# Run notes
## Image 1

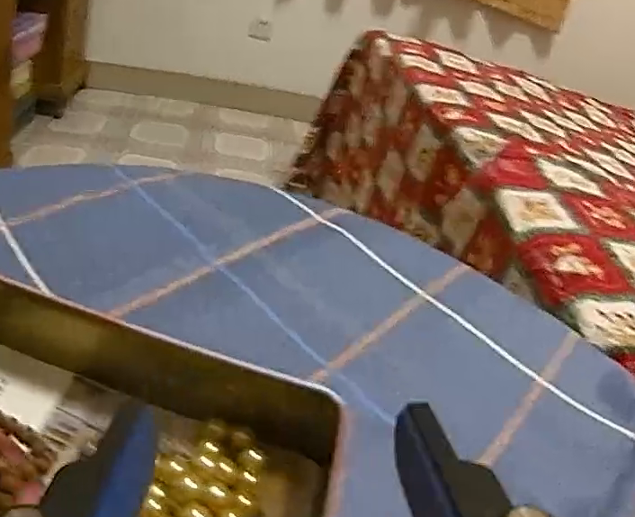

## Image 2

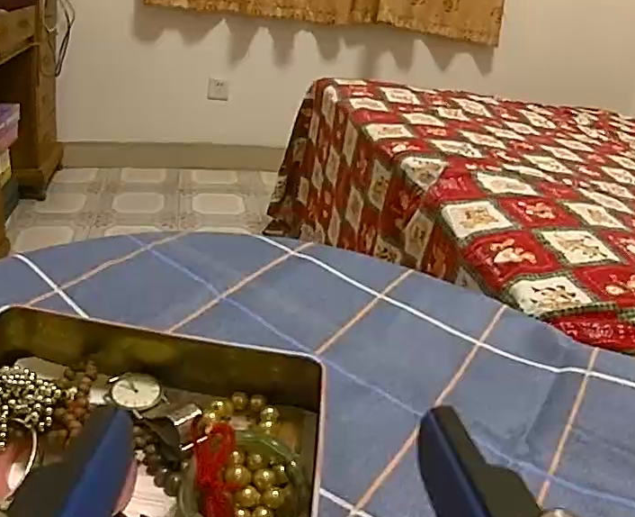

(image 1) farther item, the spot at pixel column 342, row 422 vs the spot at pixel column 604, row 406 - the spot at pixel column 604, row 406
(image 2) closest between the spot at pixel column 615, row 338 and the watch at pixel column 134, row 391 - the watch at pixel column 134, row 391
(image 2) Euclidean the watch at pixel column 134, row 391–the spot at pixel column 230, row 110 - 2116 mm
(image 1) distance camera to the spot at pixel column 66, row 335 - 210 mm
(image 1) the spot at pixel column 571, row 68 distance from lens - 2233 mm
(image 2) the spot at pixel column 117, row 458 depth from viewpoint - 99 mm
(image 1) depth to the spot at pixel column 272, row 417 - 211 mm
